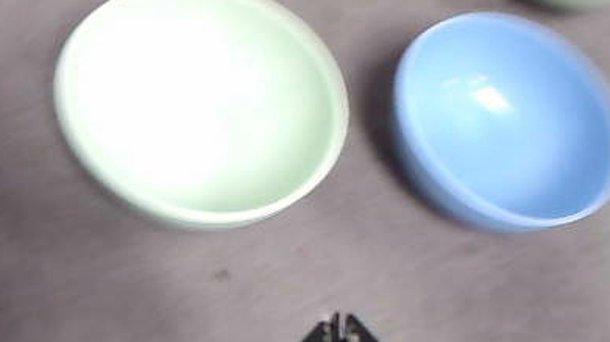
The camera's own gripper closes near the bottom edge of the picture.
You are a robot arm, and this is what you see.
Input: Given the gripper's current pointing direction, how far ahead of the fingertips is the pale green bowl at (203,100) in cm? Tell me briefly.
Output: 27.5 cm or so.
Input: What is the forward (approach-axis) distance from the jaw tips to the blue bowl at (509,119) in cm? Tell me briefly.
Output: Approx. 32.5 cm.
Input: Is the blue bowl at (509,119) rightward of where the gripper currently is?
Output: Yes
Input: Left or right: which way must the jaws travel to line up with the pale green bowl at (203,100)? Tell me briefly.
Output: From what I can see, left.
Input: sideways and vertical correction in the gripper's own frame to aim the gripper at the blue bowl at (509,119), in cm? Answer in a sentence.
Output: Move the gripper 10.8 cm to the right and 4.0 cm down.
